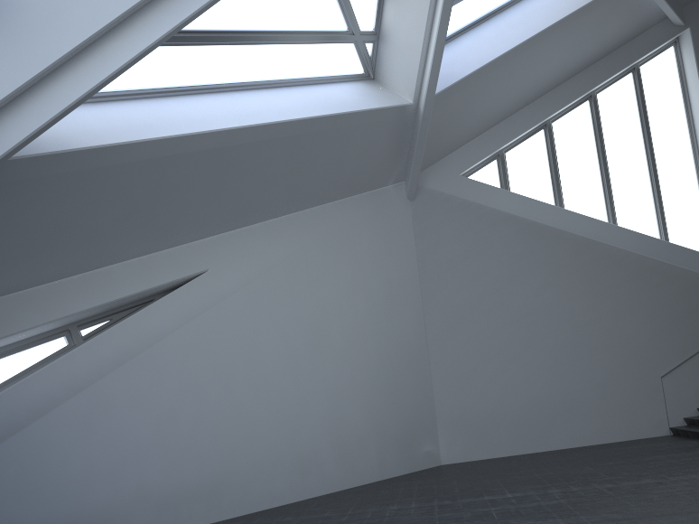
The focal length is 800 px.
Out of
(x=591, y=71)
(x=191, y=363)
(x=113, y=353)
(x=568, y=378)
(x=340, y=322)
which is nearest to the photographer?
(x=113, y=353)

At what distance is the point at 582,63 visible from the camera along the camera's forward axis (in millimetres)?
18349

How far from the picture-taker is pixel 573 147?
18.8 meters

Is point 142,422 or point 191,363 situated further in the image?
point 191,363

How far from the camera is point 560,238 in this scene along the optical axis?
17677 mm

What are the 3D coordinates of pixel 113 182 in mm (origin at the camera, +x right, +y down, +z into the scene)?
(-2961, -991, 10173)

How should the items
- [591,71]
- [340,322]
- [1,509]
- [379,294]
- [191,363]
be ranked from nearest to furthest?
[1,509]
[191,363]
[340,322]
[379,294]
[591,71]

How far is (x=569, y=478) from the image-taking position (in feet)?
38.3

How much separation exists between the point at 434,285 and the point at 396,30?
533cm

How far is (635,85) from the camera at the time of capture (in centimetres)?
1944

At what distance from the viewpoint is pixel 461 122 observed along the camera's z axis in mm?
16987

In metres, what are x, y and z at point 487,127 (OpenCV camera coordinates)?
(3.07, -2.99, 17.77)

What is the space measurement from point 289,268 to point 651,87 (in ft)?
37.0

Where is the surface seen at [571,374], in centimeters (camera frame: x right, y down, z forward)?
(479, 243, 1712)

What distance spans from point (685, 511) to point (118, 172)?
7.57 metres

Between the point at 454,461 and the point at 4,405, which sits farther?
the point at 454,461

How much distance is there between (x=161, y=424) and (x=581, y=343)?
9956 mm

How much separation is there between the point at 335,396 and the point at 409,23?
6743 millimetres

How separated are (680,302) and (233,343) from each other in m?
10.9

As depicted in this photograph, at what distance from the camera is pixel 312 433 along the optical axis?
13265mm

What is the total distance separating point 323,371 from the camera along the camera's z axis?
13.8m

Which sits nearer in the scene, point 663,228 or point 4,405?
point 4,405

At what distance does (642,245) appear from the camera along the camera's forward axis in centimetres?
1802
